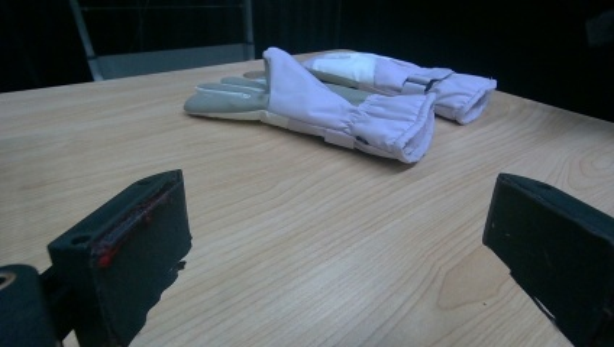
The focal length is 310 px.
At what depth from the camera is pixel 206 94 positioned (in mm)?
325

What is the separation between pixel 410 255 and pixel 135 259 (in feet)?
0.483

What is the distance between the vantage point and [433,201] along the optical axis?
21.8cm

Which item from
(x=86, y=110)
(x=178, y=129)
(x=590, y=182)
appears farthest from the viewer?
(x=86, y=110)

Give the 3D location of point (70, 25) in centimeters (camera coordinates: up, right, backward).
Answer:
(51.4, -81.7, -107.9)

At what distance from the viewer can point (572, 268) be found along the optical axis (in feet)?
0.213

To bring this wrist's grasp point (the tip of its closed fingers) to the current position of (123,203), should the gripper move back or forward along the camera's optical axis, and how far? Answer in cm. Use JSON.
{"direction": "back", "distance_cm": 4.1}

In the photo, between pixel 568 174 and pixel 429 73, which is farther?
pixel 429 73

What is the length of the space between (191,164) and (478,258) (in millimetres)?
210

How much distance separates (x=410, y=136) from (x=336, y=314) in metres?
0.151

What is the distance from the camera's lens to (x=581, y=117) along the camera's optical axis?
0.360 m

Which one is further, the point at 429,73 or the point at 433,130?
the point at 429,73

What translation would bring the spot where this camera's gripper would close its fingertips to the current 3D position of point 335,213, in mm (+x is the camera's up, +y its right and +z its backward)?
(-20, 9, -93)

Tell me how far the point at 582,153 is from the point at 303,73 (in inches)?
10.56

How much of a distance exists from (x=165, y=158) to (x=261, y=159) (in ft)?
0.258

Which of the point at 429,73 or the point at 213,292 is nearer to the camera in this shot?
the point at 213,292

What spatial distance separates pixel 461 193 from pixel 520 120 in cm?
18.9

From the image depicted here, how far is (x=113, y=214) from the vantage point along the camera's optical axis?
0.218 feet

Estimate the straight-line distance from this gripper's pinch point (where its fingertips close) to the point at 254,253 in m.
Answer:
0.081

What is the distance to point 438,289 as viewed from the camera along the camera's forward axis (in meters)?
0.156

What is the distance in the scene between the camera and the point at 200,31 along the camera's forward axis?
1363 millimetres

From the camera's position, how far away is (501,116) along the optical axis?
356mm

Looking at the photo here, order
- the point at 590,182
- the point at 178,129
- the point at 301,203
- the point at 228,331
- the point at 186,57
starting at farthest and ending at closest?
the point at 186,57
the point at 178,129
the point at 590,182
the point at 301,203
the point at 228,331

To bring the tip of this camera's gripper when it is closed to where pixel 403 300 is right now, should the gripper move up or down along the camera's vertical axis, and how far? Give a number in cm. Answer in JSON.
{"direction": "down", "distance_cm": 5.5}

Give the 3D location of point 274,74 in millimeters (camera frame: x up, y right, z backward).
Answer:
(96, -30, -306)

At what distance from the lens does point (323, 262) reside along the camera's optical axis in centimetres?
16.9

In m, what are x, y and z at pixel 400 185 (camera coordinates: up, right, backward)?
(-0.010, 0.071, -0.234)
